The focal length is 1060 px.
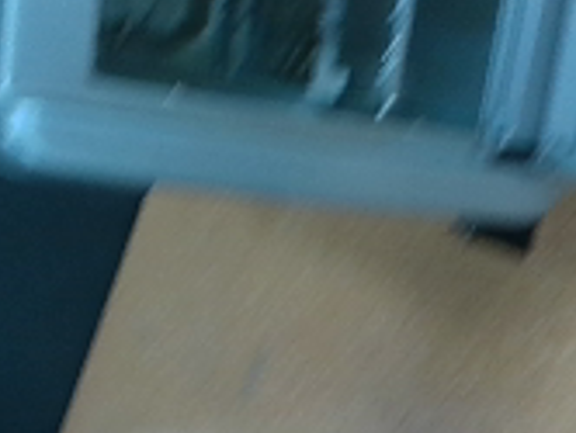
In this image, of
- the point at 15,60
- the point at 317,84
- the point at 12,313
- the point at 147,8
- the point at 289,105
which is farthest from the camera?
the point at 12,313

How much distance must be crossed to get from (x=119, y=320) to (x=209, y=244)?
15.2cm

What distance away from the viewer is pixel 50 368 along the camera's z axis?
33.64 inches

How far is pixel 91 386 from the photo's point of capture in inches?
33.71

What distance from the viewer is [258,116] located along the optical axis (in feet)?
1.014

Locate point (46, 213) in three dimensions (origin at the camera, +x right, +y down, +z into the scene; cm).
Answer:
(-17.4, -0.2, 76.7)

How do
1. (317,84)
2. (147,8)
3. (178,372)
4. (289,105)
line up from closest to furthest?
1. (289,105)
2. (317,84)
3. (147,8)
4. (178,372)

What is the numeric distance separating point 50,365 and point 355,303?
37.9 centimetres

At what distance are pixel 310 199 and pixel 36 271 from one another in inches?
20.45

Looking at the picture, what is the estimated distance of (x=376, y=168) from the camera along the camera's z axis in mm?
319

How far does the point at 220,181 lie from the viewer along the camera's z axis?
0.992 feet

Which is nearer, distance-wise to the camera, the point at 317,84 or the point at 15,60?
the point at 15,60

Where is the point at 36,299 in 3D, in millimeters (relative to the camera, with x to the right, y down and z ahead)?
(-192, 63, 809)

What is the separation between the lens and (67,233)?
2.572 feet

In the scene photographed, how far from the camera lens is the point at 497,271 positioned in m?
0.470

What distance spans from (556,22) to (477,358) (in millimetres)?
184

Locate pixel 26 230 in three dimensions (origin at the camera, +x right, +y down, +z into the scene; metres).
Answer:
(-0.189, 0.010, 0.768)

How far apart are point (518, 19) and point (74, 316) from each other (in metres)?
0.563

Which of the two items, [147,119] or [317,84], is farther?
[317,84]

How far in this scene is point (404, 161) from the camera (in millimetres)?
323

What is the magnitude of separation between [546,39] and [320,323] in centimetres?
27.4

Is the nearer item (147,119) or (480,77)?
(147,119)

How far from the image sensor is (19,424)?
87.5cm
